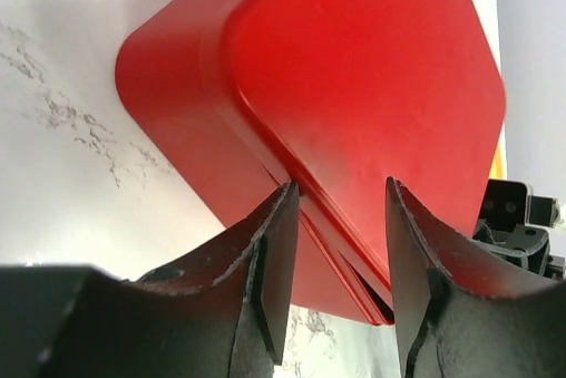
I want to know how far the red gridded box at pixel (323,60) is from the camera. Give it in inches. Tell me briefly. From the lens, the red gridded box at pixel (323,60) is about 6.1in away.
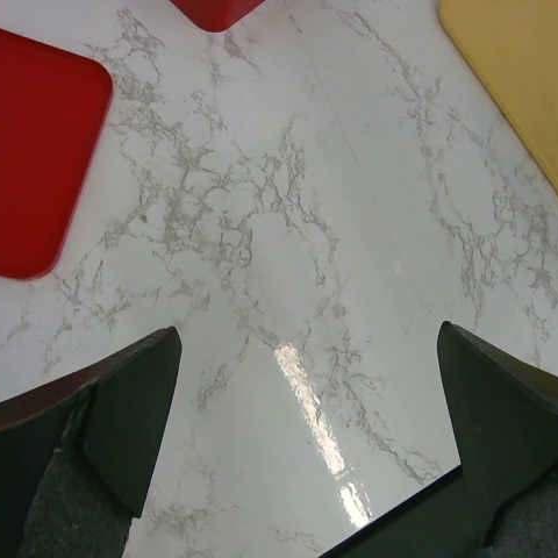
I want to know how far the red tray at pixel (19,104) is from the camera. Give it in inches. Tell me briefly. From the lens, the red tray at pixel (19,104) is about 13.5in away.
